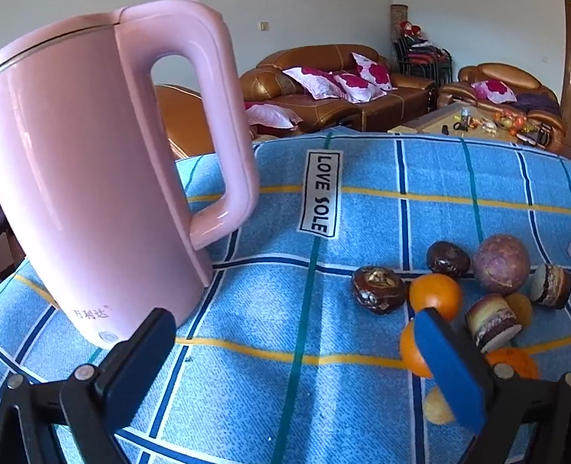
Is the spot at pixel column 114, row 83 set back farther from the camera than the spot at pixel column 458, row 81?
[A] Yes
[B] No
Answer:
[B] No
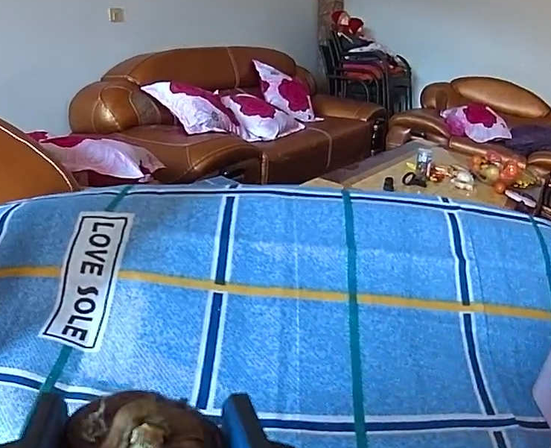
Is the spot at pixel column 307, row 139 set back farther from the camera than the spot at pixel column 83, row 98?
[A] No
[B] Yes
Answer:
[B] Yes
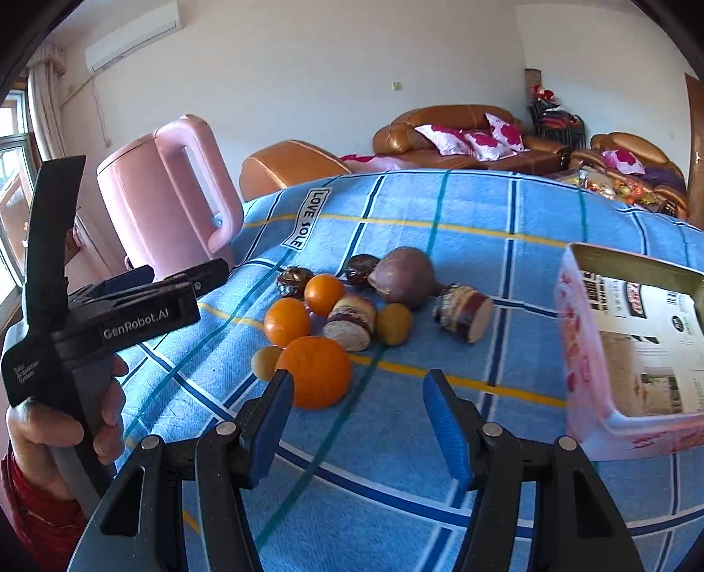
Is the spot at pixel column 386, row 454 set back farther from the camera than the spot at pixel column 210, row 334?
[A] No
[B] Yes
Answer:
[A] No
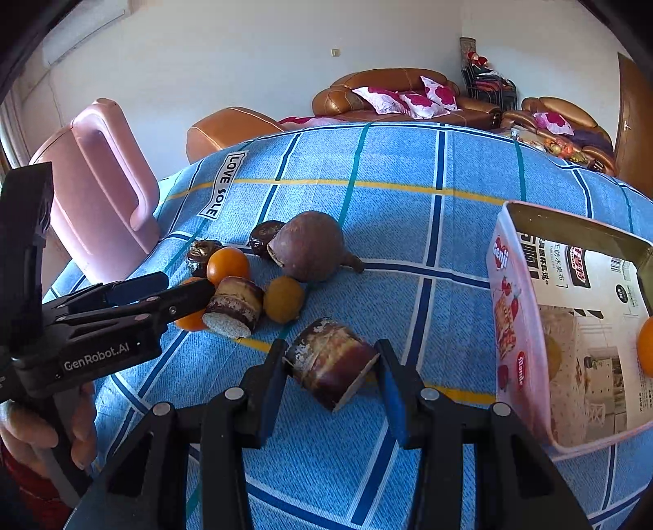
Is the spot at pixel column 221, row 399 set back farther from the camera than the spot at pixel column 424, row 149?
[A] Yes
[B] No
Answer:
[B] No
